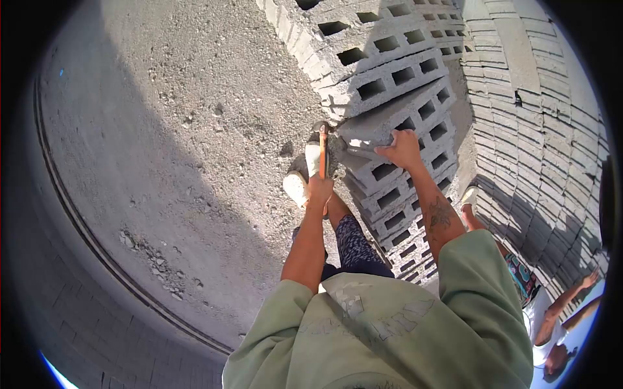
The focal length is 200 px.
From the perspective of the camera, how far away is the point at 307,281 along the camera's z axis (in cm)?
38.7

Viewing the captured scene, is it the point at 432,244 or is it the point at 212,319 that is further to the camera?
the point at 212,319

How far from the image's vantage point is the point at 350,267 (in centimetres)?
57.1

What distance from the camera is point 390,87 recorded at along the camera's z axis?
42.8 cm

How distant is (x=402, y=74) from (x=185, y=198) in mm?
1141

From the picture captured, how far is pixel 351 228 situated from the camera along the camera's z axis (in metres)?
0.655

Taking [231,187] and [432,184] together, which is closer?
[432,184]

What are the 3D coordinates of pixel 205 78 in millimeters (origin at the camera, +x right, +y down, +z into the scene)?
(-486, -592, 693)

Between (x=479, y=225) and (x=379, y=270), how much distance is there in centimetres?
125.3

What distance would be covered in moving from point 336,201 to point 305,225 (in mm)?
298

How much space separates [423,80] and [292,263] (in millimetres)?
600

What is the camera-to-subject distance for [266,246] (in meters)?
1.183

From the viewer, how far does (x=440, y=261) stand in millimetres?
287

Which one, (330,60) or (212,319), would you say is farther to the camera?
(212,319)

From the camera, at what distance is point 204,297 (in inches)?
53.31

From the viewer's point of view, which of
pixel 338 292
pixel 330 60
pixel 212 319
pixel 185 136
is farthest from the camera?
pixel 212 319

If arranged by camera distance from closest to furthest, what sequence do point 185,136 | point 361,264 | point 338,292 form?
point 338,292 → point 361,264 → point 185,136

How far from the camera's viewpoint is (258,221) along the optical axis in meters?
1.095

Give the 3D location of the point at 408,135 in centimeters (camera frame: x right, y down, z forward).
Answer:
(21.7, -15.5, 38.3)

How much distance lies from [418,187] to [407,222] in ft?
1.059

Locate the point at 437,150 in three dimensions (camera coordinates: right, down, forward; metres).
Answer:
(0.408, -0.177, 0.529)

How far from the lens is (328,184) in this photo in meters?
0.543

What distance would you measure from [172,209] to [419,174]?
1210mm
